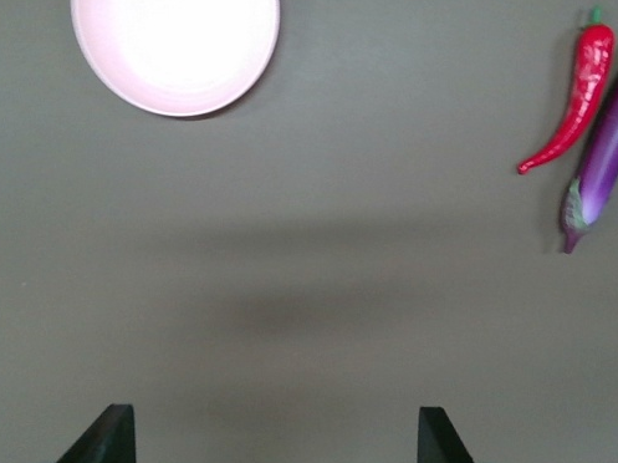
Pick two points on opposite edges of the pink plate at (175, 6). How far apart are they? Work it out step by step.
Actual size: about 19.7 cm
Opposite edges: (73, 23), (279, 23)
Size in the image = 279 - 73 = 206 px
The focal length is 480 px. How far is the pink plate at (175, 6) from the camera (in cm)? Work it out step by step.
Distance from the camera = focal length * actual size / size in the image = 480 * 19.7 / 206 = 45.9 cm
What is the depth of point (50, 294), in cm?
54.4
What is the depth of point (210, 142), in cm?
51.1
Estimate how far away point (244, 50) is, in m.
0.48
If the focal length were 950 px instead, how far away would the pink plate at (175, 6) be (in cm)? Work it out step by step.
Distance from the camera = focal length * actual size / size in the image = 950 * 19.7 / 206 = 90.8 cm
